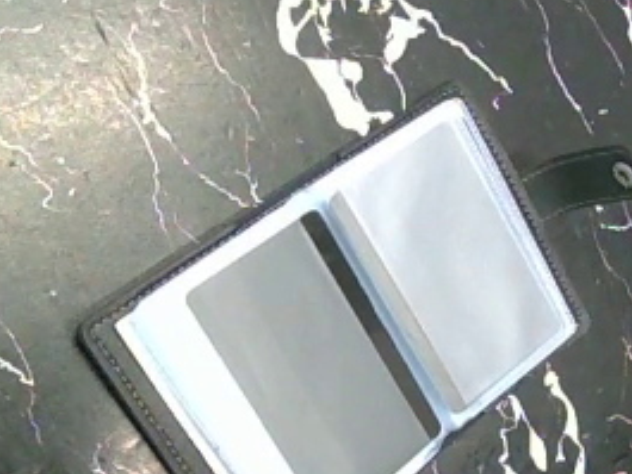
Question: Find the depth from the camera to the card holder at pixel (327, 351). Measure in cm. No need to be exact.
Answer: approx. 29 cm

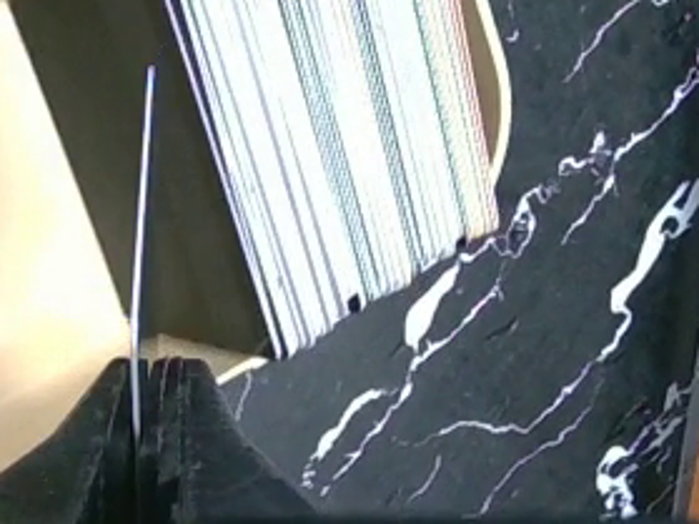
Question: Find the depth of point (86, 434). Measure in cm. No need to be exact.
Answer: approx. 10 cm

